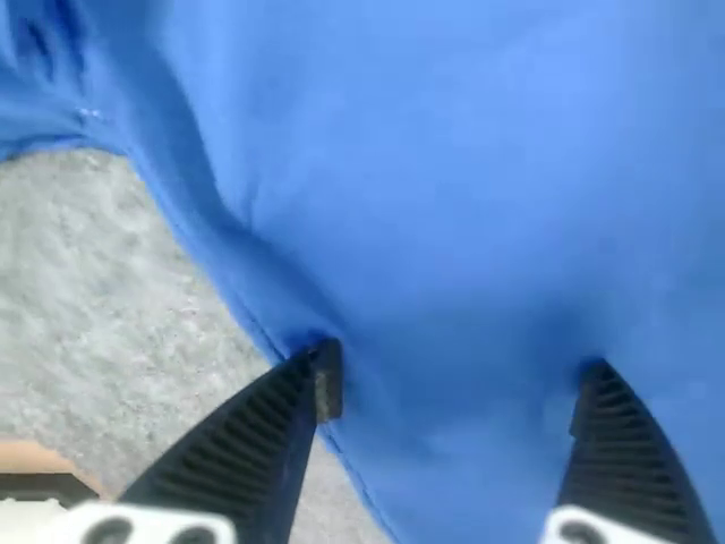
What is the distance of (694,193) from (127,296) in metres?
0.132

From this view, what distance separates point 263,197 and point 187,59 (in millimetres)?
31

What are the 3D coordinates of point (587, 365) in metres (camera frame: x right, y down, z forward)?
(0.054, 0.023, 0.129)

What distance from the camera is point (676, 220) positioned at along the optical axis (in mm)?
110

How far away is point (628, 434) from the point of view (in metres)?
0.095

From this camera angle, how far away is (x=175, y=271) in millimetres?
124

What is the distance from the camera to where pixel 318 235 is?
11.8 cm

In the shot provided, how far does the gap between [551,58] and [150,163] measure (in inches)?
3.31

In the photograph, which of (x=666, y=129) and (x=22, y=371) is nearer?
(x=666, y=129)

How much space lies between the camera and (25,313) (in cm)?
13.3

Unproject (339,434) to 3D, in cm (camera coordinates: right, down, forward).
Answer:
(-0.9, 4.4, 13.8)

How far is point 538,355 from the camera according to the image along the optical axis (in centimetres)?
12.9

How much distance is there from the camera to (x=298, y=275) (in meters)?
0.123

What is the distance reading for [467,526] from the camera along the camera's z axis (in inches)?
6.09

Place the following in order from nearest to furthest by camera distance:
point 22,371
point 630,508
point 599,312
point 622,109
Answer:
1. point 630,508
2. point 622,109
3. point 599,312
4. point 22,371

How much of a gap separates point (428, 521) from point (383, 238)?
0.090 metres

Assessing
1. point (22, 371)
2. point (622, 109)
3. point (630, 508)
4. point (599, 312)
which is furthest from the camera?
point (22, 371)

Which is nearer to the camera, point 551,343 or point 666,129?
point 666,129

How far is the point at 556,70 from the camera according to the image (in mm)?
98

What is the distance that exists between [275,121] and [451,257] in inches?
1.92

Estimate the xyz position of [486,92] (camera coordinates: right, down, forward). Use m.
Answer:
(0.023, -0.035, 0.101)

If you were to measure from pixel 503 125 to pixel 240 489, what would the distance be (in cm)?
8.3
